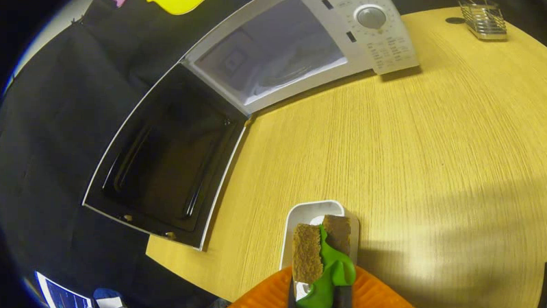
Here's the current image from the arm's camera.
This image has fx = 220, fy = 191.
Tell me how far into the scene the orange plate at x=382, y=300 sits, measured from the camera. Round it. Write numbers in words.

seven centimetres

Quick one: the spot at pixel x=183, y=193 or the wooden table at x=457, y=149, which is farther out from the camera?

the spot at pixel x=183, y=193

The spot at pixel x=214, y=152 and the spot at pixel x=177, y=302: which is further from the camera?

the spot at pixel x=177, y=302

depth of the spot at pixel x=482, y=94
Round it. Write numbers in words.

twenty-one centimetres

